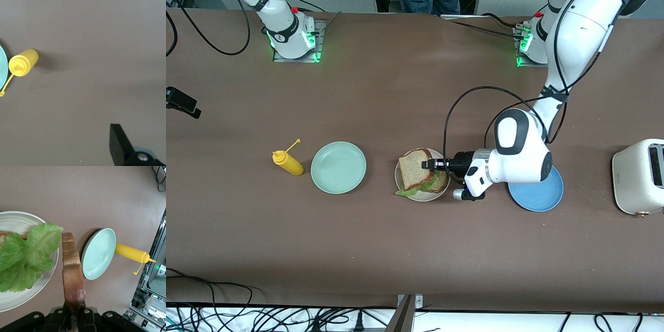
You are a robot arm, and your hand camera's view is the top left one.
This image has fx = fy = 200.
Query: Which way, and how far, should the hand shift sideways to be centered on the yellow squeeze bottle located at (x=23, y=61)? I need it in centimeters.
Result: left by 8 cm
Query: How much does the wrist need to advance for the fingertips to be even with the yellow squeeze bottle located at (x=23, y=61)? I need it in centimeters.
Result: approximately 27 cm
